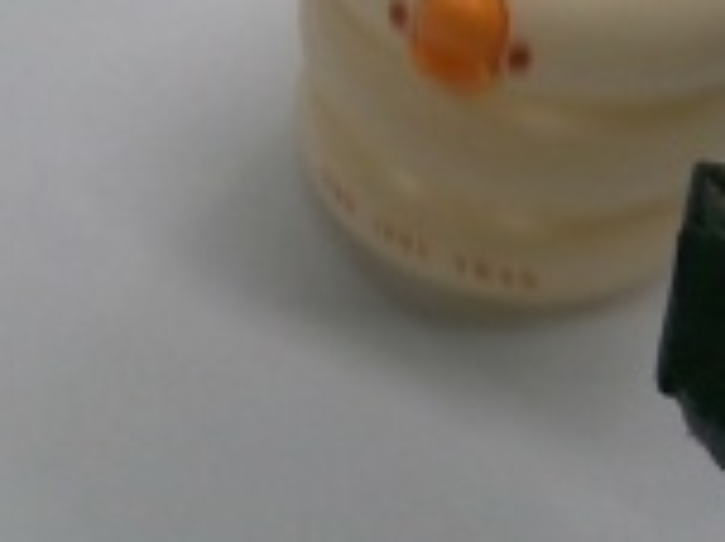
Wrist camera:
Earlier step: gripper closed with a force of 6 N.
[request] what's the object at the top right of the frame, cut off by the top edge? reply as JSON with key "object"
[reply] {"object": "cream-colored round container, possibly a cup"}
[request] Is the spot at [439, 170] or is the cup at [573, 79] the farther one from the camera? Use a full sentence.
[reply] Between the spot at [439, 170] and the cup at [573, 79], the one lying at greater depth is the spot at [439, 170].
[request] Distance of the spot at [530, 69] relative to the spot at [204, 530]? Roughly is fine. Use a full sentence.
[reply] The spot at [530, 69] lies at a distance from the spot at [204, 530] of about 0.11m.
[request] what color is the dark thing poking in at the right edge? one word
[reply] black
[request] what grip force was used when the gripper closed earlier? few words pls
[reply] 6 N
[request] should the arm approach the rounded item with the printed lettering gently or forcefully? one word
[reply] gently
